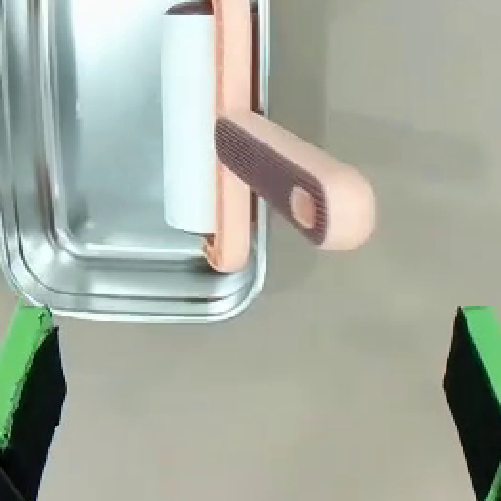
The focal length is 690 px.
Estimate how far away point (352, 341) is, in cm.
37.6
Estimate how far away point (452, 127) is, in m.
0.35
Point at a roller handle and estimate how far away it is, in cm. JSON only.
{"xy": [285, 182], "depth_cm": 21.7}
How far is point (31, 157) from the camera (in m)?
0.34
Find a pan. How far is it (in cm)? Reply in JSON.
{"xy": [16, 138], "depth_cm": 32.7}
